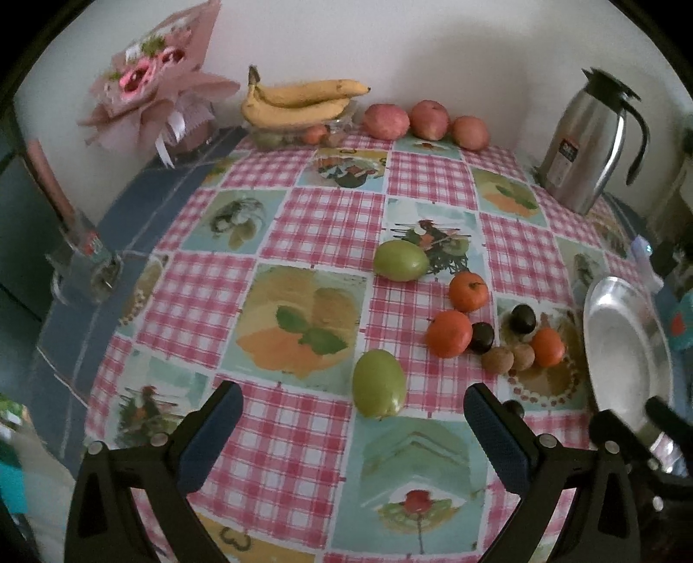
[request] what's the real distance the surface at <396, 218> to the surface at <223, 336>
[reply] 9.1 inches
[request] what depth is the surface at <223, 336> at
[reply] 9.1 inches
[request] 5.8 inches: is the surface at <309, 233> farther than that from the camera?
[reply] yes
